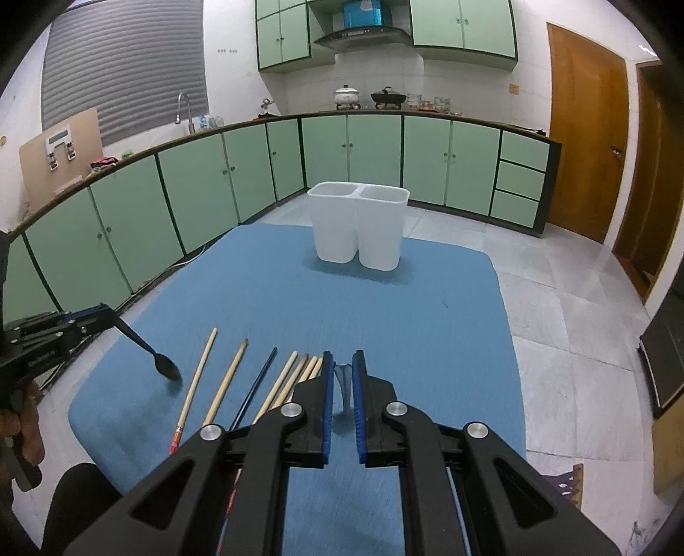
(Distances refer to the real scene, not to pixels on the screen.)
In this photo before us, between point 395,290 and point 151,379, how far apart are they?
1.215 ft

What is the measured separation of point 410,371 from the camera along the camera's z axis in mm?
274

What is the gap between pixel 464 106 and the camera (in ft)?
5.60

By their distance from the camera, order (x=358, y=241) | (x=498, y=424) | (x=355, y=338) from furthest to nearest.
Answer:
(x=358, y=241) → (x=355, y=338) → (x=498, y=424)

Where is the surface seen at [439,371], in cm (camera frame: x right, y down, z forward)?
(10.9, 9.0, 27.1)

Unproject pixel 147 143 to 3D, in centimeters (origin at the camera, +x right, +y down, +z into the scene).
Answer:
(-143.8, -109.0, 130.6)

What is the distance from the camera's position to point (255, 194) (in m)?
1.85

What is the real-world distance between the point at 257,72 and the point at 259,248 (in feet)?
8.67

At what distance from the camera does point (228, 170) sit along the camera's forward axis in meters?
1.54

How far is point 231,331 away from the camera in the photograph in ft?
1.09

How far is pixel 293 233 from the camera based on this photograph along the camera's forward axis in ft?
1.80

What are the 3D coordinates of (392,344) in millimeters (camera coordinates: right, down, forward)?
(60, 64, 306)

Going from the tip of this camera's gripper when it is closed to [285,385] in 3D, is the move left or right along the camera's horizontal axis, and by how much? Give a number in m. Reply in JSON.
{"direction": "left", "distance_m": 0.061}

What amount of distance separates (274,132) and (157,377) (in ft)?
6.90

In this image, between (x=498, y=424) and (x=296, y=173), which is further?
(x=296, y=173)

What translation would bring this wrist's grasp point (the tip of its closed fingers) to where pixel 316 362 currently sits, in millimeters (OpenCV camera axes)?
(-30, 43, 159)

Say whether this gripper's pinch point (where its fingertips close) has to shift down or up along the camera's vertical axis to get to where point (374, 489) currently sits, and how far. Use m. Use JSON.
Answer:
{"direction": "down", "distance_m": 0.134}

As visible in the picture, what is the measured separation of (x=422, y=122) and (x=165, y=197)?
1.80 meters

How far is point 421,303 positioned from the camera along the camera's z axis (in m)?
0.36

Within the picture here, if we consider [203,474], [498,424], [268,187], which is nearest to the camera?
[203,474]

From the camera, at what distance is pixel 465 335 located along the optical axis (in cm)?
30.9

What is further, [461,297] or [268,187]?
[268,187]

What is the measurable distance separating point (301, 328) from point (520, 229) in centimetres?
202.9

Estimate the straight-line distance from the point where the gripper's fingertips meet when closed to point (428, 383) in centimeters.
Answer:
17.3

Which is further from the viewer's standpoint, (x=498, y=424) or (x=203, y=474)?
(x=498, y=424)

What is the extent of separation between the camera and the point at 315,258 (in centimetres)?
46.4

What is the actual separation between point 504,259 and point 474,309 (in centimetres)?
131.8
